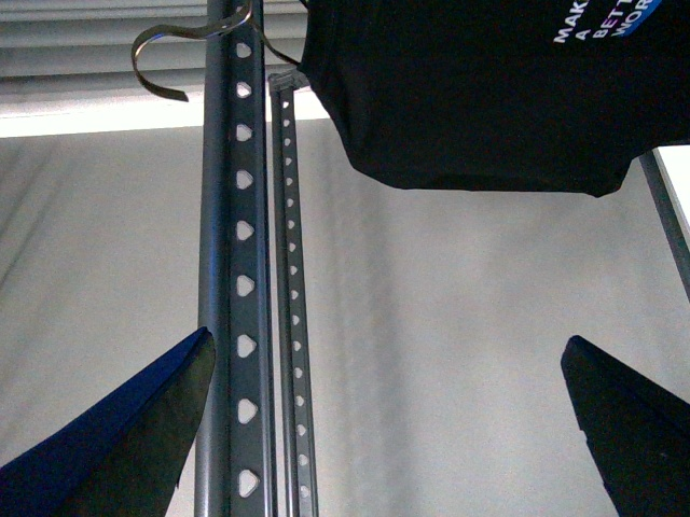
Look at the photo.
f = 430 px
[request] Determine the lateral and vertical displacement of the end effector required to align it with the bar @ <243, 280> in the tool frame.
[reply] Go 10.1 centimeters left and 13.9 centimeters down.
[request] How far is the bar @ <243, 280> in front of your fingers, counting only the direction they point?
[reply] Looks like 25.0 centimeters.
